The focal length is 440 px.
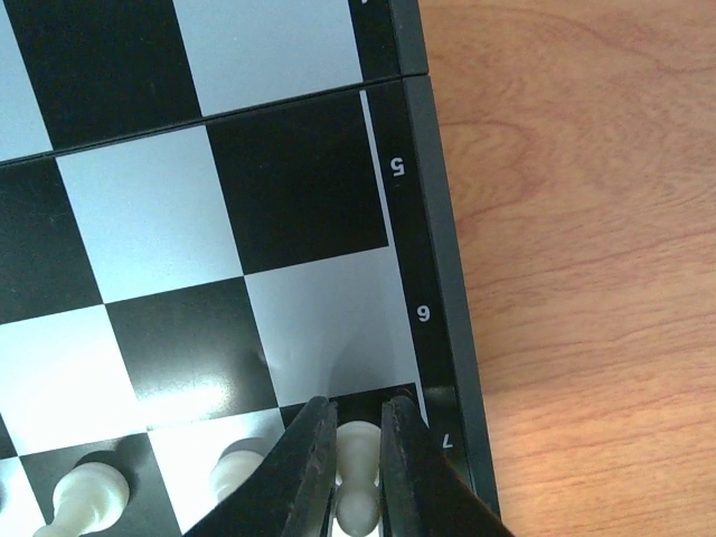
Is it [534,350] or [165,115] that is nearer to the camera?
[165,115]

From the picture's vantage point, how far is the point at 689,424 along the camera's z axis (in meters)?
0.120

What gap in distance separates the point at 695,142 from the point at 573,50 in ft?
0.123

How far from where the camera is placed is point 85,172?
8.9 cm

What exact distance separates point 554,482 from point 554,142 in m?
0.093

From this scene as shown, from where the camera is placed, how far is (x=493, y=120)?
4.07 inches

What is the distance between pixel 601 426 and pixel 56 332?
13.9 cm

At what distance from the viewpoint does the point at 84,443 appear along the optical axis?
0.334 ft

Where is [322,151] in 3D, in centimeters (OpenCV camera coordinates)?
(-0.7, -2.4, 8.9)

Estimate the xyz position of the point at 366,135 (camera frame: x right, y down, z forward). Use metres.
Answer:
(0.002, -0.027, 0.088)

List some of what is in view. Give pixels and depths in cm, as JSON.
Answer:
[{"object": "cream-white pawn", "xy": [358, 470], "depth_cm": 8.6}]

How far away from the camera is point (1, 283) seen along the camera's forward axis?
0.308 ft

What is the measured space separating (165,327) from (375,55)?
0.072m

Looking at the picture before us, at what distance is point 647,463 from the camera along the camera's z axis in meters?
0.122

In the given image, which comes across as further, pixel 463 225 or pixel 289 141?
pixel 463 225

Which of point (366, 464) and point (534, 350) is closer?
point (366, 464)

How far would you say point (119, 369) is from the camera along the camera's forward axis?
0.322ft

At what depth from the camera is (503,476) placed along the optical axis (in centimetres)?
12.2
